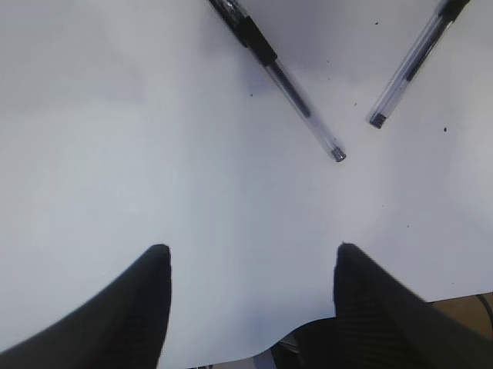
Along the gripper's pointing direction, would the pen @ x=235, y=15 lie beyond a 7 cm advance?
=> yes
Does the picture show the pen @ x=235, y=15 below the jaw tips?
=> No.
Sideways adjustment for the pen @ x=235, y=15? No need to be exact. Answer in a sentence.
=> Seen from the wrist camera, the pen @ x=235, y=15 is offset from the fingertips by 1 cm left.
